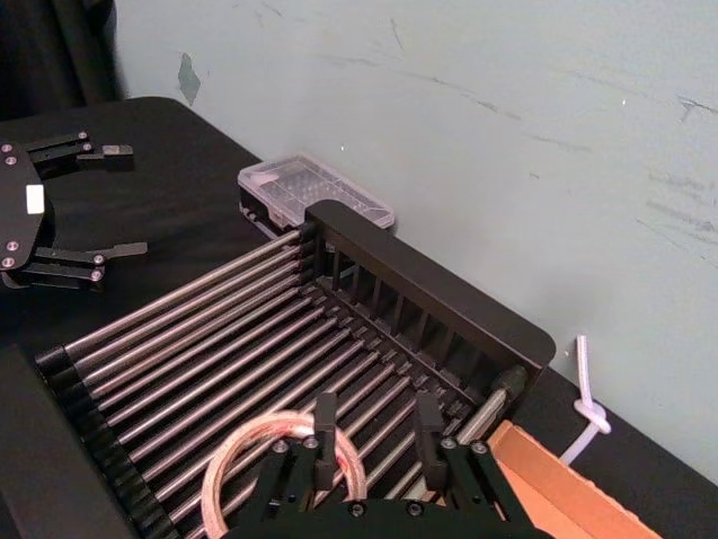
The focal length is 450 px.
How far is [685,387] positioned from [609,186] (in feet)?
0.491

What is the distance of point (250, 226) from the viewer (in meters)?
0.483

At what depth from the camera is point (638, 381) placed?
0.325 meters

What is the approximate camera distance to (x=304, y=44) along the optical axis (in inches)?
17.80

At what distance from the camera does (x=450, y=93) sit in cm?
34.8

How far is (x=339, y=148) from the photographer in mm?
477

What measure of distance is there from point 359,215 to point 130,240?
24.9cm

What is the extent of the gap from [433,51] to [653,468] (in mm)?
346

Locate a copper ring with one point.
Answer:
[281, 420]

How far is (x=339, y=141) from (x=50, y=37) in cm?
63.3

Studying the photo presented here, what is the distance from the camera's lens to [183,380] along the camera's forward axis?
0.316 m

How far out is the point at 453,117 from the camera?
354 mm

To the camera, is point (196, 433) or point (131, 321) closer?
point (131, 321)

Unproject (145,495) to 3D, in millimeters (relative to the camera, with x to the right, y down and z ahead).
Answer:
(-124, 131, 254)

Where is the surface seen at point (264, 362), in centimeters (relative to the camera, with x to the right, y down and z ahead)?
(-7.3, 7.2, 34.3)

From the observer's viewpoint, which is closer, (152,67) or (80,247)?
(80,247)

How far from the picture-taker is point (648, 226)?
27.8 cm

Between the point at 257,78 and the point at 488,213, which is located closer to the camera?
the point at 488,213
